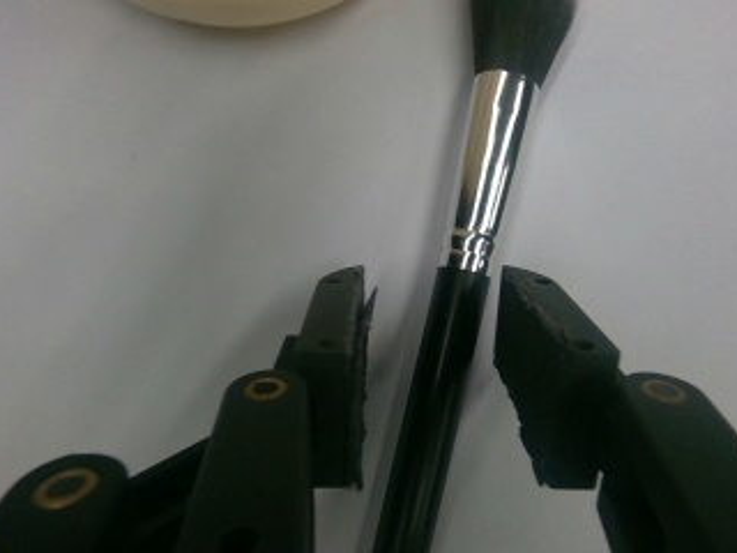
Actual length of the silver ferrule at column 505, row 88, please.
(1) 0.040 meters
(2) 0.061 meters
(1) 0.040 meters
